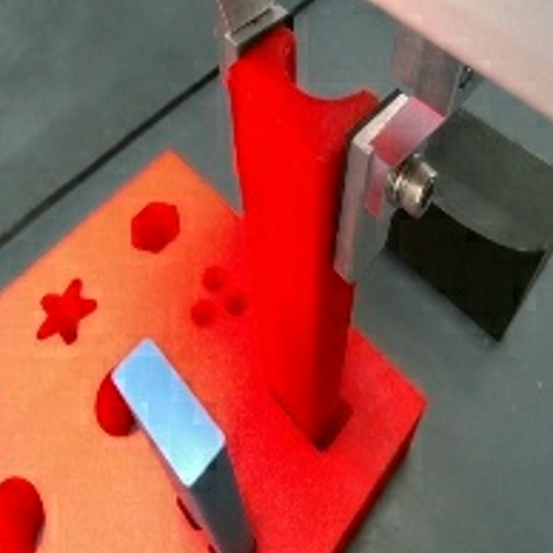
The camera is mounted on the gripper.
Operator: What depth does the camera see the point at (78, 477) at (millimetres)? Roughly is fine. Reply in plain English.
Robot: The depth of the point at (78, 477) is 229 mm.
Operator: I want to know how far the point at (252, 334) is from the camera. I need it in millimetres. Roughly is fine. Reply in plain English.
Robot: In this image, the depth of the point at (252, 334) is roughly 263 mm.
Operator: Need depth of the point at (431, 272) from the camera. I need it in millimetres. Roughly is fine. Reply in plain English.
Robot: The image puts the point at (431, 272) at a depth of 327 mm.
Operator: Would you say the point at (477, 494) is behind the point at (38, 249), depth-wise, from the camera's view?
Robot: no
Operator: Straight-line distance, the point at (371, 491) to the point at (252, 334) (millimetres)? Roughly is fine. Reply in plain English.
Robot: The straight-line distance between the point at (371, 491) and the point at (252, 334) is 93 mm.
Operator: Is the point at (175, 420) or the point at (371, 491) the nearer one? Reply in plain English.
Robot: Of the two, the point at (175, 420) and the point at (371, 491), the one nearest the camera is the point at (175, 420).
